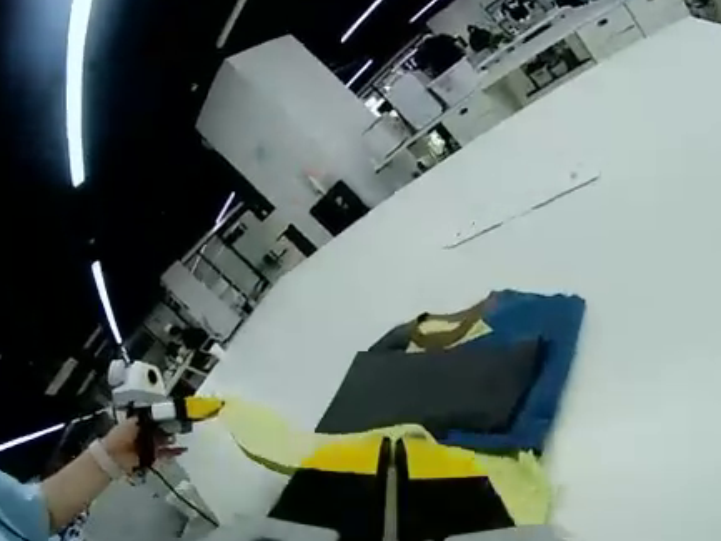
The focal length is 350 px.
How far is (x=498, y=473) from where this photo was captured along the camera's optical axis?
0.679ft

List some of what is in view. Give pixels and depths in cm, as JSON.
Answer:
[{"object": "garment", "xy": [468, 378], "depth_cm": 30.3}]

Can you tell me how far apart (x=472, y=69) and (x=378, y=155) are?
103.3 centimetres

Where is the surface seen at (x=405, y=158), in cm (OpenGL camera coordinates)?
(39.8, 101.1, -304.9)

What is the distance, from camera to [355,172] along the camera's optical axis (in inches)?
114.43

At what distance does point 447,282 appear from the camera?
1.689ft

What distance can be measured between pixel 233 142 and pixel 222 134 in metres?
0.164

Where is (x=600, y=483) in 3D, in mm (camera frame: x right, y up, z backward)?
(148, -135, -152)

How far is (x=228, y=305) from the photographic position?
249.22 inches

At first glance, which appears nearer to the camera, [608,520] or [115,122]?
[608,520]

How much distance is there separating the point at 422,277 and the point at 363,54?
20.030ft

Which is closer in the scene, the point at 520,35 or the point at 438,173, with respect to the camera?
the point at 438,173

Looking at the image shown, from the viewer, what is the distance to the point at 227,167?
11.055ft

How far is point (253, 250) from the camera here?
6.503 m

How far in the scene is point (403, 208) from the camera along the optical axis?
3.456ft

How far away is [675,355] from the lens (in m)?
0.165

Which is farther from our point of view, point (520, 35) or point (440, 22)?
point (440, 22)

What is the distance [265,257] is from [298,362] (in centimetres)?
601.8
